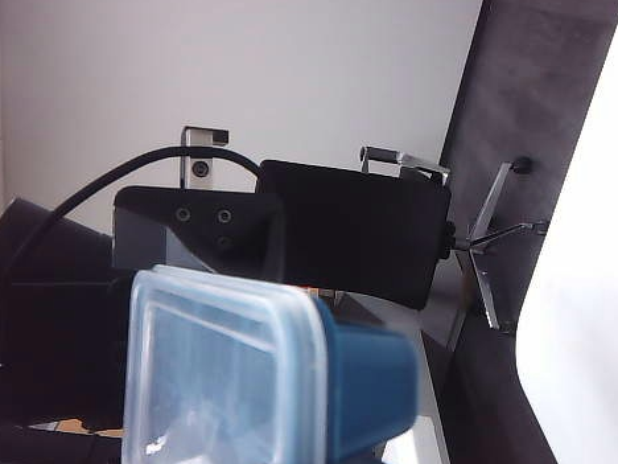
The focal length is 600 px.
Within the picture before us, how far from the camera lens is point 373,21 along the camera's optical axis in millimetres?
3284

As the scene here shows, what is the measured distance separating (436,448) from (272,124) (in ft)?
10.231

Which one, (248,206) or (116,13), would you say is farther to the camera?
(116,13)

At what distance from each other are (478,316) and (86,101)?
2.396 meters

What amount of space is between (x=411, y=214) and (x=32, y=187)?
8.198ft

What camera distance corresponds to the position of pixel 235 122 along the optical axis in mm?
3461

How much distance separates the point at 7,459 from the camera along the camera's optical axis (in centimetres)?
47.6

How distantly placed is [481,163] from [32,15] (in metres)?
2.452

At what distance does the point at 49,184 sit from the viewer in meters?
3.608

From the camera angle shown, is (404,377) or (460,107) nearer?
(404,377)

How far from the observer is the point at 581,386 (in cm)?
37.0

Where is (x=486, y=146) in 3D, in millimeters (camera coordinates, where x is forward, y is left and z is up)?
(2911, -875, 424)

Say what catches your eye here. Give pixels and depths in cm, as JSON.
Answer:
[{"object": "dark grey strip", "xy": [549, 128], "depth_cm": 220.8}]

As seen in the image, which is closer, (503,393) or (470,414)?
(503,393)

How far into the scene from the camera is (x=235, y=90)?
339.8 centimetres

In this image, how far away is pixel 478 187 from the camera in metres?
2.908

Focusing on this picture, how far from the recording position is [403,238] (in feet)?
6.822

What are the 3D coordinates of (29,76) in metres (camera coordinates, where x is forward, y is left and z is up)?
(3.404, 1.497, 0.838)
